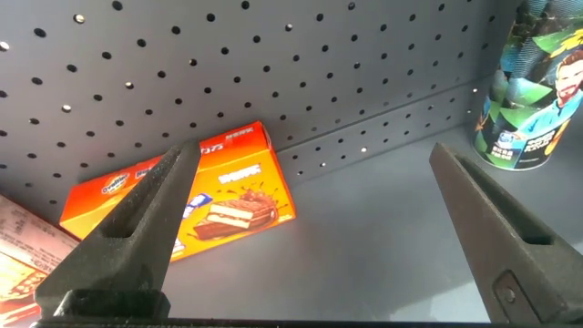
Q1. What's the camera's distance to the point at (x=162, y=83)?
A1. 22.3 cm

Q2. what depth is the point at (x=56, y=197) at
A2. 26.8 cm

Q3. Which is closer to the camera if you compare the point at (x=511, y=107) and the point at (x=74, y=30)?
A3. the point at (x=74, y=30)

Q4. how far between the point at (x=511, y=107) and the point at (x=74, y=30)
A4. 31.8 cm

